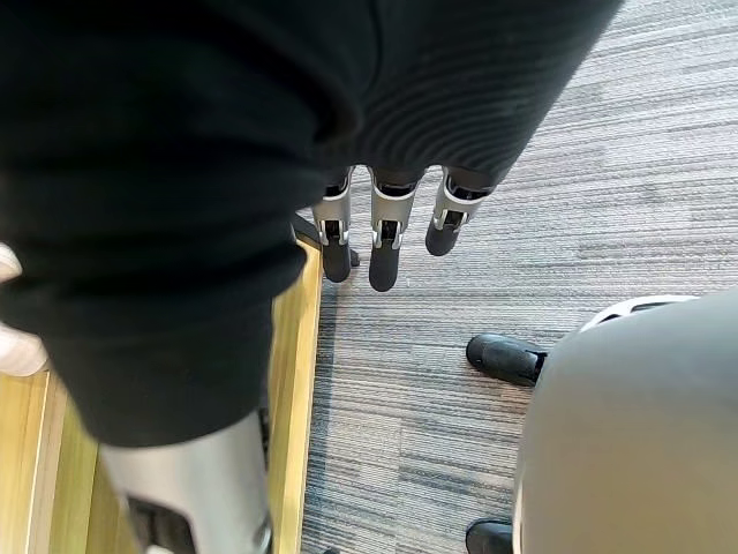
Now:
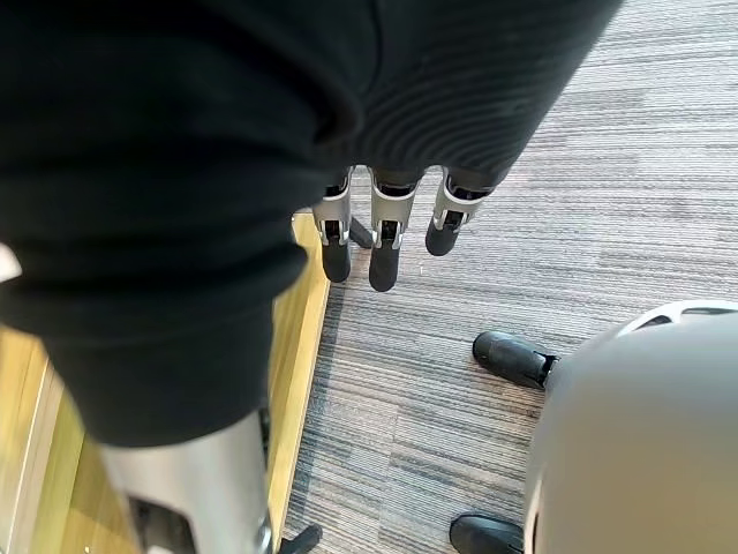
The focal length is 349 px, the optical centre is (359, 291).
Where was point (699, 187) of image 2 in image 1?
[667, 171]
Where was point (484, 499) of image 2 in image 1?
[496, 503]
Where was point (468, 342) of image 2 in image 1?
[461, 347]
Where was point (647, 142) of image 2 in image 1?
[611, 134]
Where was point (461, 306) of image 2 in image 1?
[451, 313]
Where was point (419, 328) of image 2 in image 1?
[412, 339]
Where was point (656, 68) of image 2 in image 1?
[611, 61]
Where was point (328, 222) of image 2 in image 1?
on the gripper
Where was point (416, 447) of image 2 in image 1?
[423, 458]
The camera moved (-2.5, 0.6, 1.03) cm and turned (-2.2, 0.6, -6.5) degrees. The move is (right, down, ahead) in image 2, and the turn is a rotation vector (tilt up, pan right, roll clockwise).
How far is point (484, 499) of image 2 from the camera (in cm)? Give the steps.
Same point in image 1: (496, 503)
Lens distortion: small
Without the rotation = (496, 503) rotated by (2.2, -0.6, 6.5) degrees = (465, 498)
Parallax in x = 465 − 484 = -19 px
Pixels from centre = 465 − 359 = 106 px
Depth = (focal length × move right − pixels from centre × move ahead) / parallax = (349 × (-2.5) − 106 × 1.03) / (-19) = (-872.5 − 109.18) / (-19) = -981.68 / (-19) = 51.7 cm
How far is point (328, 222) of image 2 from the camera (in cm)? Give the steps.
Same point in image 1: it moves with the camera, so can't triangulate
Depth ≈ 13.1 cm
